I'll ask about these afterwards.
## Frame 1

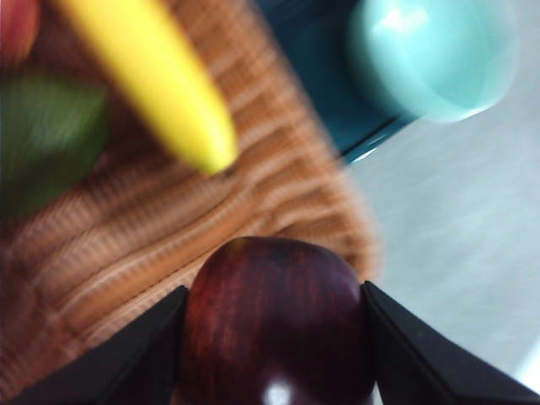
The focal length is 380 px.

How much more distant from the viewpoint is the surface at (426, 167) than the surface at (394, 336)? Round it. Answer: From the camera, the surface at (426, 167) is more distant than the surface at (394, 336) by 24 cm.
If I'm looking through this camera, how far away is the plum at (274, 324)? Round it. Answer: The depth of the plum at (274, 324) is 9 cm.
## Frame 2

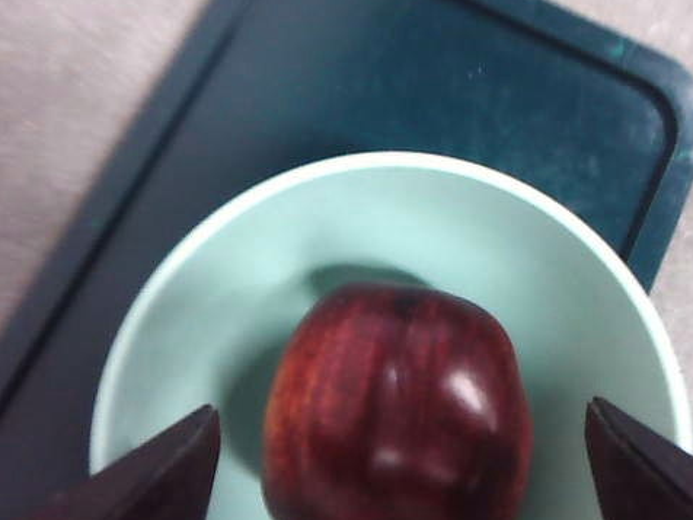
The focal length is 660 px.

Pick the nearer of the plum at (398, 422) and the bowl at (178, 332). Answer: Looking at the plum at (398, 422) and the bowl at (178, 332), what sits nearer the lens is the plum.
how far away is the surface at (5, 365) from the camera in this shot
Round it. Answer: Measured from the camera, the surface at (5, 365) is 20 cm away.
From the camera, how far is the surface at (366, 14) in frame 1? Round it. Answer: The surface at (366, 14) in frame 1 has a depth from the camera of 25 cm.
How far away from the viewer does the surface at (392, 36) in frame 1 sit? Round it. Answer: The distance from the camera to the surface at (392, 36) in frame 1 is 32 cm.
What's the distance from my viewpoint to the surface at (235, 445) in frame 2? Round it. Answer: The surface at (235, 445) in frame 2 has a depth from the camera of 19 cm.
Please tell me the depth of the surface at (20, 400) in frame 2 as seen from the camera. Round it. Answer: The surface at (20, 400) in frame 2 appears at a camera distance of 20 cm.
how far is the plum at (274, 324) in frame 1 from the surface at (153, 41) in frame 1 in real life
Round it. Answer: Going straight from the surface at (153, 41) in frame 1 to the plum at (274, 324) in frame 1 covers 16 cm.
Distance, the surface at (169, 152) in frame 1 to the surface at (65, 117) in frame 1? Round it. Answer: The segment joining the surface at (169, 152) in frame 1 and the surface at (65, 117) in frame 1 has a length of 7 cm.
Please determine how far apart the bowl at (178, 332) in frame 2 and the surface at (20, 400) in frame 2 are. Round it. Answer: The actual distance between the bowl at (178, 332) in frame 2 and the surface at (20, 400) in frame 2 is close to 7 cm.
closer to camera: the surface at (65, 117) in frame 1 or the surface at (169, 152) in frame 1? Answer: For the surface at (65, 117) in frame 1 versus the surface at (169, 152) in frame 1, closer to the camera is the surface at (65, 117) in frame 1.
